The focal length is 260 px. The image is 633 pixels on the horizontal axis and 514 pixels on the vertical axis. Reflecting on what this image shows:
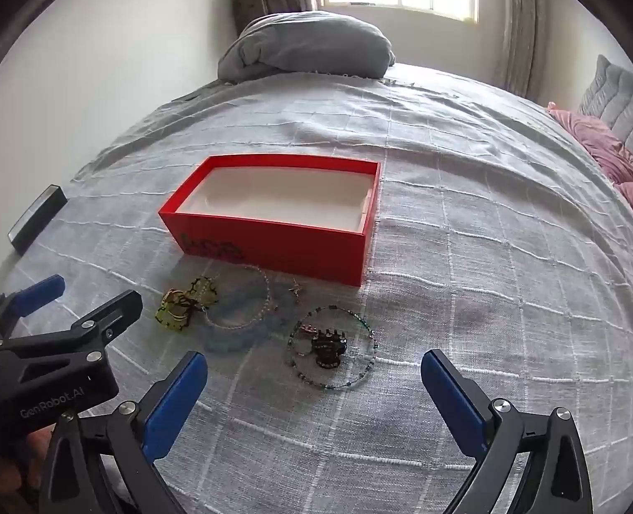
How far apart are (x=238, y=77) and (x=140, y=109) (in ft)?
2.976

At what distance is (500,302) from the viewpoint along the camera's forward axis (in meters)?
0.175

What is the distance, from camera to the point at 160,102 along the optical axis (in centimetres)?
120.1

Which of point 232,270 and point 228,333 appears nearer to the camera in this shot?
point 228,333

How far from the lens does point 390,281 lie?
19.6 cm

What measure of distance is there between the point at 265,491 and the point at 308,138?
0.416m

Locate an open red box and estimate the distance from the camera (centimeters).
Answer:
[273,245], 18.5 centimeters

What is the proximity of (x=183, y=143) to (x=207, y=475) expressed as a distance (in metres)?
0.524

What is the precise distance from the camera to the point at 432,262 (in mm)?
208

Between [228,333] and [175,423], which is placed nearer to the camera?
[175,423]

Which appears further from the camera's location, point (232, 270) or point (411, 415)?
point (232, 270)

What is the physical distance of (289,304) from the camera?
192 millimetres

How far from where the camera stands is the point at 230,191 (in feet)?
0.746

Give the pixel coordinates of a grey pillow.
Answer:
(310, 45)

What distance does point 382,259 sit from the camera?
21.2 cm

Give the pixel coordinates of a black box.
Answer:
(36, 220)

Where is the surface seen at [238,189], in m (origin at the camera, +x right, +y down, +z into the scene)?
(-0.072, -0.064, 0.228)

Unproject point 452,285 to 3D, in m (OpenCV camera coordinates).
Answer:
(0.113, 0.022, 0.190)

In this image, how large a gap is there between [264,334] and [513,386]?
195 millimetres

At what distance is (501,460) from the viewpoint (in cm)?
3.7

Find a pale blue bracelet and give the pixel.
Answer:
(248,332)
